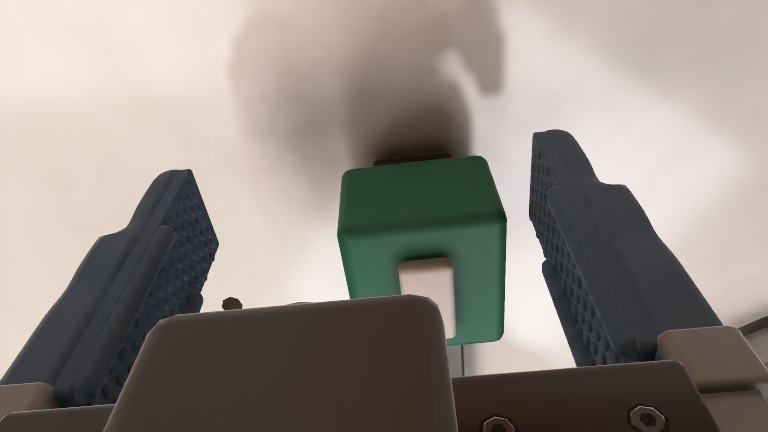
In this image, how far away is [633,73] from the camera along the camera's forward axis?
184mm

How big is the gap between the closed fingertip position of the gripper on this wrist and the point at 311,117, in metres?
0.047

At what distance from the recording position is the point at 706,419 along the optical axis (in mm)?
64

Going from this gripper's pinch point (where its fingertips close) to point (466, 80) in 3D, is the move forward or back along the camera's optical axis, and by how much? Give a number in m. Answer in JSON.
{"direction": "forward", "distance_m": 0.026}

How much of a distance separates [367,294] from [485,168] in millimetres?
55

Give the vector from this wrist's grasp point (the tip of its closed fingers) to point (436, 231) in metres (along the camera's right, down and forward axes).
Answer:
(0.020, 0.012, -0.003)

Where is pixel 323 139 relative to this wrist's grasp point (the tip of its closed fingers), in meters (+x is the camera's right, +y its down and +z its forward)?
(-0.016, -0.021, 0.038)

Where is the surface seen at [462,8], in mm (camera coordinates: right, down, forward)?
(25, -65, 170)

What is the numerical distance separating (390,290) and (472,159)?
0.051 metres

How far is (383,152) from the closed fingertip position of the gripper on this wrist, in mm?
45

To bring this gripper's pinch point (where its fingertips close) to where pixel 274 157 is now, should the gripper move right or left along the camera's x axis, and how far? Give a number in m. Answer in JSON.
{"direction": "left", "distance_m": 0.035}

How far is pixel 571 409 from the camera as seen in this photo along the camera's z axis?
0.067 metres

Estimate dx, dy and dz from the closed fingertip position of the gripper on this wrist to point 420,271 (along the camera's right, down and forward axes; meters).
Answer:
(0.016, 0.023, -0.002)

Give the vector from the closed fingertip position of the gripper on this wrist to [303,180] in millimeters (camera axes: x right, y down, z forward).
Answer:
(-25, -6, 48)

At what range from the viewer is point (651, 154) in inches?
7.96

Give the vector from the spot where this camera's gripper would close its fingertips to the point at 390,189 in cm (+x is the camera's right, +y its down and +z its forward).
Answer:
(0.7, -0.1, 1.1)

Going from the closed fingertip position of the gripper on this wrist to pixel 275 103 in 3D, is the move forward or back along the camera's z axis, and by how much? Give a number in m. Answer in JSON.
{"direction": "forward", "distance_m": 0.029}

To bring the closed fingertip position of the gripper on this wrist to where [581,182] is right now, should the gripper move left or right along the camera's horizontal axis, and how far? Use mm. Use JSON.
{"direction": "right", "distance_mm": 51}

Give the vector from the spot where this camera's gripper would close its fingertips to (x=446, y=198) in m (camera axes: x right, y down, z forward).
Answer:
(0.024, 0.002, 0.004)

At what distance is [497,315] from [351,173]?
0.219ft
